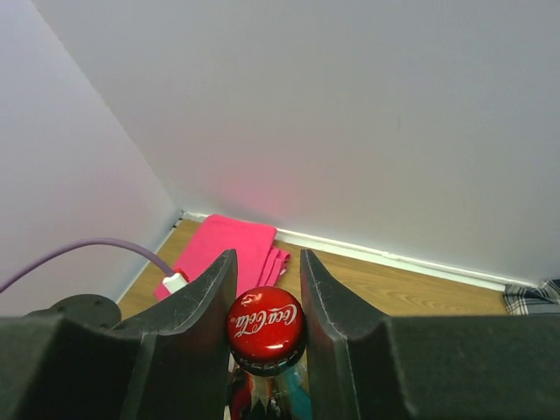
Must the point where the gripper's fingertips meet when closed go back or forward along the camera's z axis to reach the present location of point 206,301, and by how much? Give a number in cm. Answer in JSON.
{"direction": "back", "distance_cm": 5.9}

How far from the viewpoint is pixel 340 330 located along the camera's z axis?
2.59 inches

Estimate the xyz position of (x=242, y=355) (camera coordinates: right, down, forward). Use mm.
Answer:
(-12, 45, 106)

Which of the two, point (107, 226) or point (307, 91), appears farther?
point (107, 226)

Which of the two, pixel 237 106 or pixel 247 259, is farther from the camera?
pixel 247 259

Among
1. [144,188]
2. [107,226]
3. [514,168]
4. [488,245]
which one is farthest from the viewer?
[144,188]

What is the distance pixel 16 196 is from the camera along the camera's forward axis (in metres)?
0.66

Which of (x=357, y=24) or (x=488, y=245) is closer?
(x=357, y=24)

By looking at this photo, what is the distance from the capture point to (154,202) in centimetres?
96.6

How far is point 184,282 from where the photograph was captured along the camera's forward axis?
1.086ft

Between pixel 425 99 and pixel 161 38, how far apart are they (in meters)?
0.45

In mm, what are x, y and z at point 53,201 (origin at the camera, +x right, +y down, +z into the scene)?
(-487, -22, 724)

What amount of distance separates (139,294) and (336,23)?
74.2 centimetres

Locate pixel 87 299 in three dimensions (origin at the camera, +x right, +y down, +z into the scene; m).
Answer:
(-0.169, 0.076, 0.295)

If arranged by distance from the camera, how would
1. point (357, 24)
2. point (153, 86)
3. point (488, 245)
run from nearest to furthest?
point (357, 24) → point (488, 245) → point (153, 86)

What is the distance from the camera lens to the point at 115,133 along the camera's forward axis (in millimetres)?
825

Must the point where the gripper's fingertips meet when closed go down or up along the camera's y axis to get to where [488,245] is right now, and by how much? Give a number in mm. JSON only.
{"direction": "down", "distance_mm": 41}

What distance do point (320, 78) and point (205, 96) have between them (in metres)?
0.24

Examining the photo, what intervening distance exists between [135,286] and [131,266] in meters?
0.08

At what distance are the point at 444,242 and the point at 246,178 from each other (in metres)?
0.44

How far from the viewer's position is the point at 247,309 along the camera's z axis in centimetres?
11.3

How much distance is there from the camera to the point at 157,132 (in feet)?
2.66

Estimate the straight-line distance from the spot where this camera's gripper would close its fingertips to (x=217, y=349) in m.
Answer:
0.06

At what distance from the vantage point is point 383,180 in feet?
2.02

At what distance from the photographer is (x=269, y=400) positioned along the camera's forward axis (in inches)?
4.65

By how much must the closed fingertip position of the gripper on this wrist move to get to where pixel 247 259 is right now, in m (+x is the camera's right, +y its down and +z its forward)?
(-0.076, 0.092, 0.658)

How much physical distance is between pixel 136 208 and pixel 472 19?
83.1 cm
